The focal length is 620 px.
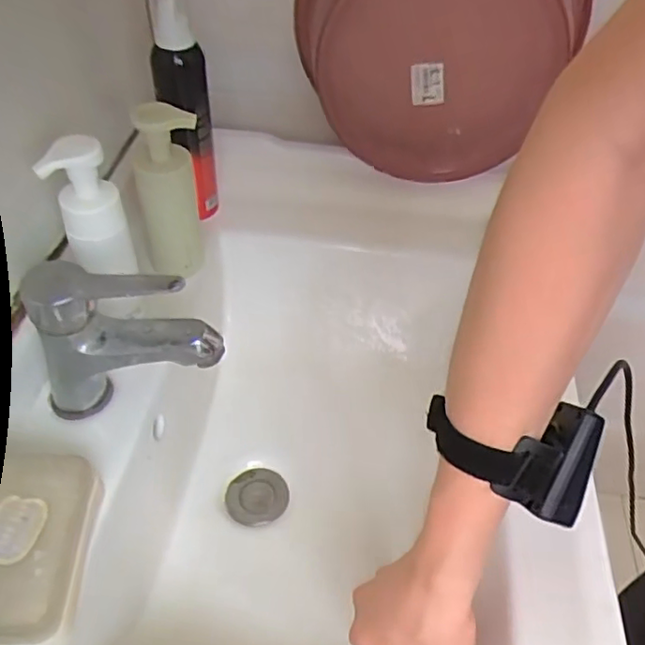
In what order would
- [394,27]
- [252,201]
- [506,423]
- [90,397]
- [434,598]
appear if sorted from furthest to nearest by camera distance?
[252,201]
[394,27]
[90,397]
[434,598]
[506,423]

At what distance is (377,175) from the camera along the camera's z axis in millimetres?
680

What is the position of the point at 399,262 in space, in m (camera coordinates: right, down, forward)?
(0.084, -0.066, 0.668)

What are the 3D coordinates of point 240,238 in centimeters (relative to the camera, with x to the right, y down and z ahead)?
(-8.7, -8.9, 65.3)

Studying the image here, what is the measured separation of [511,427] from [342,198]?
43.2 centimetres

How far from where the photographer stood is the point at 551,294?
285 millimetres

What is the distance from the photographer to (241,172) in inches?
28.39

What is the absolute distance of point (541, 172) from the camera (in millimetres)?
271

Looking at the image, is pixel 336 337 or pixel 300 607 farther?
pixel 336 337

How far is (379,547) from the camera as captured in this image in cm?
51.5

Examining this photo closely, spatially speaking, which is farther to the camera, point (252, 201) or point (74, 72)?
point (252, 201)

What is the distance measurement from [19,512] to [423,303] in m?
0.435

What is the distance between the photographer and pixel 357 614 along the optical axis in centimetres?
42.1

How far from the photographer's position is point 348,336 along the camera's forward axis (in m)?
0.676

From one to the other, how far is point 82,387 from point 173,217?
0.181 metres

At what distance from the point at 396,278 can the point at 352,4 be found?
27.2 centimetres

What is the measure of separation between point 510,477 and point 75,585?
26.7 cm

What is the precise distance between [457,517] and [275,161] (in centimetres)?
48.6

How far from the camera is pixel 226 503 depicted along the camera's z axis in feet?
1.924

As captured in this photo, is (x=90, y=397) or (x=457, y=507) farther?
(x=90, y=397)

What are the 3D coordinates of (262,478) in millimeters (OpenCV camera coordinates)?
(-60, 155, 612)

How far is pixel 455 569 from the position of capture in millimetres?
349

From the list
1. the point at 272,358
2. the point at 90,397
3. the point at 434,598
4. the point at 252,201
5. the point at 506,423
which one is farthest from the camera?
the point at 252,201
